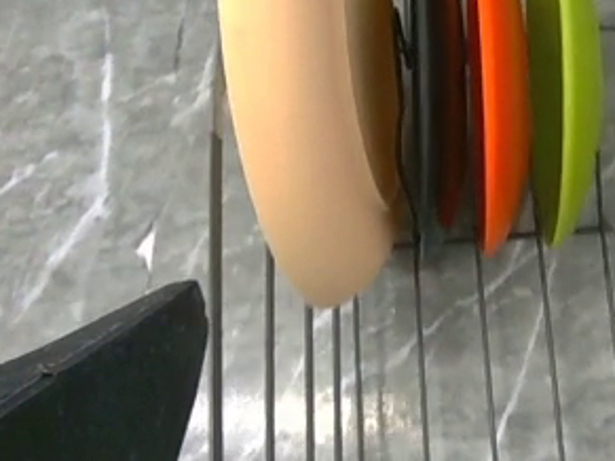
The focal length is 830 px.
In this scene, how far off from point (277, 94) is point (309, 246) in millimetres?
56

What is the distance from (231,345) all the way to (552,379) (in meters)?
0.164

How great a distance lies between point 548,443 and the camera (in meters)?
0.383

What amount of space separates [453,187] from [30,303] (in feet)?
0.869

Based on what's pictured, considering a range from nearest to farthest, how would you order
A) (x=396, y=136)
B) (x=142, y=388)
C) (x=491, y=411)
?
(x=142, y=388) → (x=396, y=136) → (x=491, y=411)

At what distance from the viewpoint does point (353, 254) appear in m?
0.311

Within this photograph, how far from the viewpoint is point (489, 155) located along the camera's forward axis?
11.75 inches

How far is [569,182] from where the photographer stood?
30.3 cm

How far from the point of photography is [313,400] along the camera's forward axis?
1.379 ft

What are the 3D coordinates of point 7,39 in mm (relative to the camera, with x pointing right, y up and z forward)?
(-179, 117, 538)

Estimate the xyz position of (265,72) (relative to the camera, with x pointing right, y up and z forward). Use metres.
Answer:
(-0.012, 0.048, 0.258)

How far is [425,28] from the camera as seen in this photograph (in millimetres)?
296

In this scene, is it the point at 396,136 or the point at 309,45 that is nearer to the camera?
the point at 309,45

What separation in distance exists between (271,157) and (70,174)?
26.2 cm

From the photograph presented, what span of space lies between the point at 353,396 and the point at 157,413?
290 mm

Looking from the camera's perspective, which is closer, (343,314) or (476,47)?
(476,47)

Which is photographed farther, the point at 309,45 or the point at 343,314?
the point at 343,314

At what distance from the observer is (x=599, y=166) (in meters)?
0.314

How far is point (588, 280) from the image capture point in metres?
0.399

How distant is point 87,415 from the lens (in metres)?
0.112

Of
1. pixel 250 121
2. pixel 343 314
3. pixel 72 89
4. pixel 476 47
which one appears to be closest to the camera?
pixel 250 121

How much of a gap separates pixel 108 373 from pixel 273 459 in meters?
0.315

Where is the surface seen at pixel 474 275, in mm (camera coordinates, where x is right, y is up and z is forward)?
(85, -23, 415)
